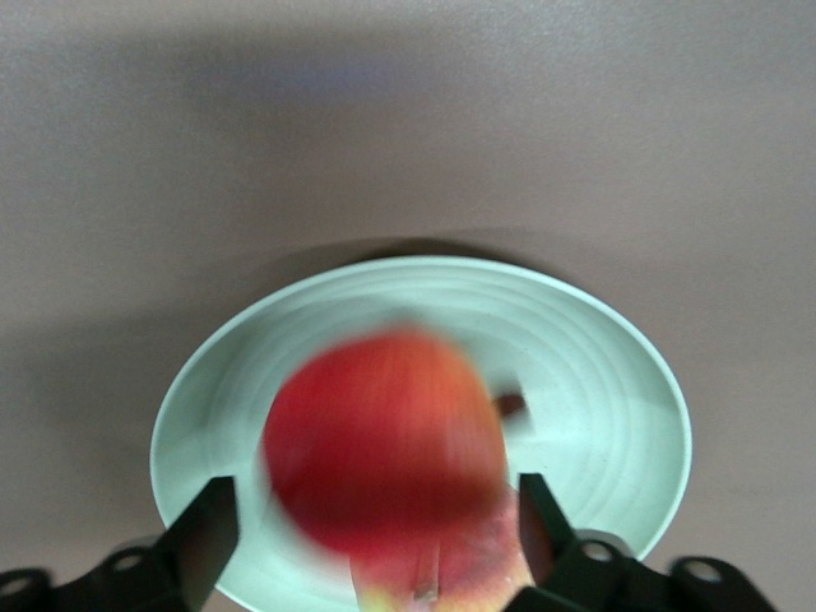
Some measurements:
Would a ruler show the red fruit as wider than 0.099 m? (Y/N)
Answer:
N
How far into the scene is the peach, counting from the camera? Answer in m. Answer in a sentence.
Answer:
Measured from the camera, the peach is 0.164 m away.
